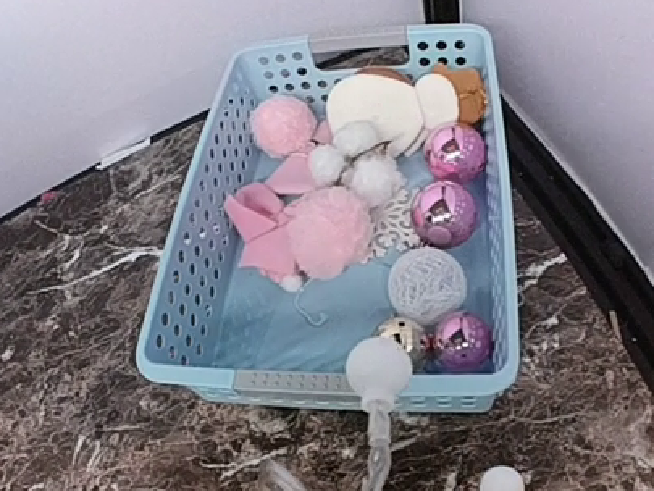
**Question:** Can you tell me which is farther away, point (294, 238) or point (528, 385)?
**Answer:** point (294, 238)

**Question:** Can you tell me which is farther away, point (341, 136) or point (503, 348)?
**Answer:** point (341, 136)

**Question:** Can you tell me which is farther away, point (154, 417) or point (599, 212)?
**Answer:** point (599, 212)

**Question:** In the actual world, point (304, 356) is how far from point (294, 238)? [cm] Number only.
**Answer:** 8.0

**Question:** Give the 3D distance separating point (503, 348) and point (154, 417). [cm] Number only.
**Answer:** 24.5

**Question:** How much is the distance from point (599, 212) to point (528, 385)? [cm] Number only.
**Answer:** 19.4

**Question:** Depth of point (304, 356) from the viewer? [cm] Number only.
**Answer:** 36.5

